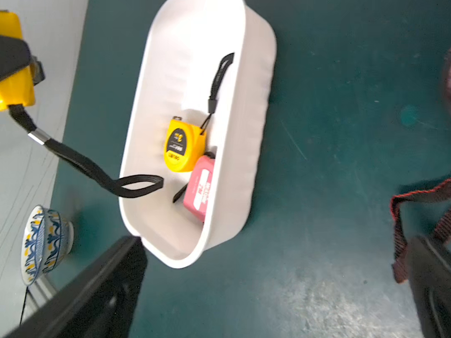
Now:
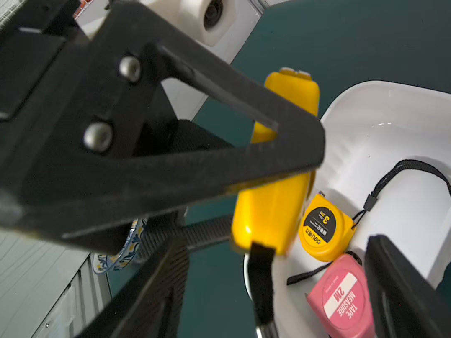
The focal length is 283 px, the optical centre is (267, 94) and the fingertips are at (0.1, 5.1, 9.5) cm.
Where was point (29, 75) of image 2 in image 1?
out of view
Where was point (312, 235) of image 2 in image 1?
[173, 156]
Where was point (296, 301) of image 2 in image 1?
[180, 210]
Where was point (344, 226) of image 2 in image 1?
[193, 136]
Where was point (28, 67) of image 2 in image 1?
out of view
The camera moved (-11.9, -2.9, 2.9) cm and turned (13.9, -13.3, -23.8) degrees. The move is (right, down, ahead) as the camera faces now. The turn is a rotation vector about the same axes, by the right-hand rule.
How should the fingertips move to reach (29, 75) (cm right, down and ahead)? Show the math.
Same point in image 1: out of view, so can't triangulate
Estimated depth ≈ 9.1 cm
Right of the camera = (x - centre x) * depth / focal length = (29 - 267) * 9.1 / 283 = -7.7 cm
Down from the camera = (y - centre y) * depth / focal length = (75 - 94) * 9.1 / 283 = -0.6 cm
Offset = (right, down, depth) - fingertips = (-7.7, -0.6, 9.1) - (0.1, 5.1, 9.5) = (-7.8, -5.7, -0.4) cm
Between the fingers? no
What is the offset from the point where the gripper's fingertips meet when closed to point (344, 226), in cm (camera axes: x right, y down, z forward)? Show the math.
Same point in image 1: (193, 136)
Lens distortion: small
Without the rotation = (193, 136) rotated by (-13.9, 13.3, 23.8) degrees = (232, 184)
Disparity in x = 232 - 344 = -112 px
Pixels from centre = 232 - 267 = -35 px
Depth = (focal length * move right - pixels from centre * move ahead) / disparity = (283 * (-11.9) - (-35) * 2.9) / (-112) = (-3367.7 - (-101.5)) / (-112) = -3266.2 / (-112) = 29.2 cm
Right of the camera ≈ 7.9 cm
Down from the camera ≈ 12.7 cm
Offset = (right, down, depth) - fingertips = (7.9, 12.7, 29.2) - (0.1, 5.1, 9.5) = (7.8, 7.6, 19.7) cm
Between the fingers? no
